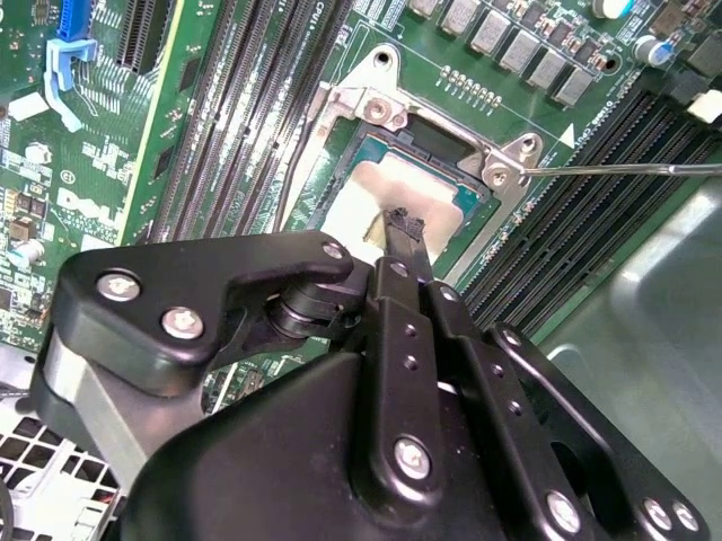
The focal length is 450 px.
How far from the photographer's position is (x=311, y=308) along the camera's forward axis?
4.39 inches

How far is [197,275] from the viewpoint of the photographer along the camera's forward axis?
83 mm

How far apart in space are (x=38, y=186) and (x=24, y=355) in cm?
11.6

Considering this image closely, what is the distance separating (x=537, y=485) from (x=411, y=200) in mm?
103

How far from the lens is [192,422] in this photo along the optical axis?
0.068 meters

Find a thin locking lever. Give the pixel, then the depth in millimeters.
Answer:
[632, 169], 110 millimeters

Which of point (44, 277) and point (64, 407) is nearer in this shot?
point (64, 407)

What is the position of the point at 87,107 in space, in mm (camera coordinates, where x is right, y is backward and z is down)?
(-90, -146, -53)

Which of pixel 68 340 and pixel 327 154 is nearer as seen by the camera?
pixel 68 340

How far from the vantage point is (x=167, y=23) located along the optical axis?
131 millimetres

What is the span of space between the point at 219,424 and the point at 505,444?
0.153 feet

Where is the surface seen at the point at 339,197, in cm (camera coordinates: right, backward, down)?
(-0.7, -15.3, -2.4)

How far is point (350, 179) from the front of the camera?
14.9 centimetres

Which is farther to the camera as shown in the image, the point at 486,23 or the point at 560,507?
the point at 486,23

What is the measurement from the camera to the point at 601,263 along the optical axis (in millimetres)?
170

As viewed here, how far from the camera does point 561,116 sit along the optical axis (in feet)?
0.471

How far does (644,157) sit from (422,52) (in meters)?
0.083

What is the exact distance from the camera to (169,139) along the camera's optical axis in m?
0.135
